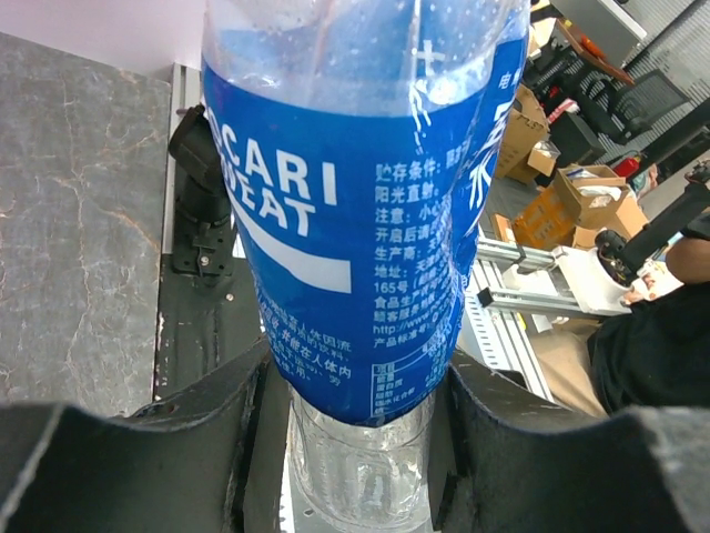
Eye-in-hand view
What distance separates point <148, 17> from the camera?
0.638 meters
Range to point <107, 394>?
0.399 meters
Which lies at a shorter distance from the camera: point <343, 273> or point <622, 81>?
Point <343, 273>
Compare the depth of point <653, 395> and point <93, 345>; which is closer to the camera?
Point <93, 345>
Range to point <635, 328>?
0.871 meters
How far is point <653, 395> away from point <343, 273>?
0.940 meters
